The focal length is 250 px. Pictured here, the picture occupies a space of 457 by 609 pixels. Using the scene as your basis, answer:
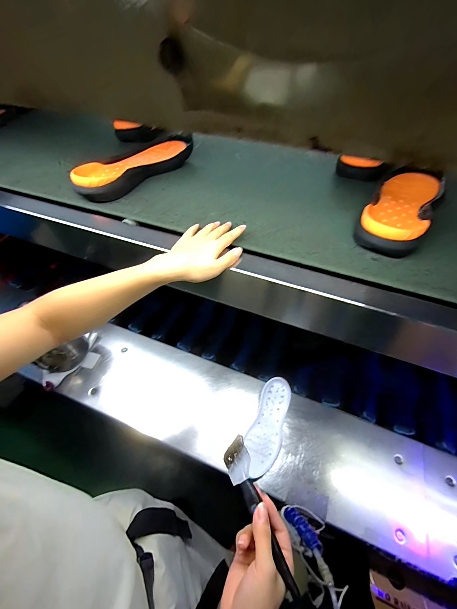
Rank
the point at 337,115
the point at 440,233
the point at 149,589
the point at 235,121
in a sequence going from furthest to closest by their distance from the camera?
the point at 440,233
the point at 149,589
the point at 235,121
the point at 337,115

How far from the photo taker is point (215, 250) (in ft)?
1.25

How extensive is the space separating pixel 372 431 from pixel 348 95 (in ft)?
2.35

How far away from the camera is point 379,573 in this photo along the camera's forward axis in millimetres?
566

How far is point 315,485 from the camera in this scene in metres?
0.56

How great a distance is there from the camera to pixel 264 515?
29.3 cm

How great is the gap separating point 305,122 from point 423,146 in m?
0.05

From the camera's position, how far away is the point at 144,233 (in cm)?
44.4

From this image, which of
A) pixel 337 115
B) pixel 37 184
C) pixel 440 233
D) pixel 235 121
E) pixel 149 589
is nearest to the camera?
pixel 337 115

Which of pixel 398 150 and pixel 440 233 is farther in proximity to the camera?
pixel 440 233

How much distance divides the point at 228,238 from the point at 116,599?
1.312 feet

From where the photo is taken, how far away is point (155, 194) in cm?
51.8

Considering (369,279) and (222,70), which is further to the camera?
(369,279)

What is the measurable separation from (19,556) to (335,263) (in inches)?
17.37

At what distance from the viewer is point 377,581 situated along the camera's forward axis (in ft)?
1.81

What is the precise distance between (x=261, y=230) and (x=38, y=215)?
1.388 feet

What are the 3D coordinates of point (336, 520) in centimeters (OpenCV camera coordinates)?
(22.9, 45.9, 53.5)

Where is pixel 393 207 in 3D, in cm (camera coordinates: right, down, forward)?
(28.9, -16.9, 44.1)

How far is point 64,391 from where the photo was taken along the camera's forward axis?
68.1 centimetres

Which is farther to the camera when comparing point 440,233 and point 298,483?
point 298,483

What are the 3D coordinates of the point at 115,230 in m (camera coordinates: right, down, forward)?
(-0.202, -0.132, 0.452)

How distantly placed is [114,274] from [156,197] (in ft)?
0.77

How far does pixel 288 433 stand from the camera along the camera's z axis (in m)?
0.63
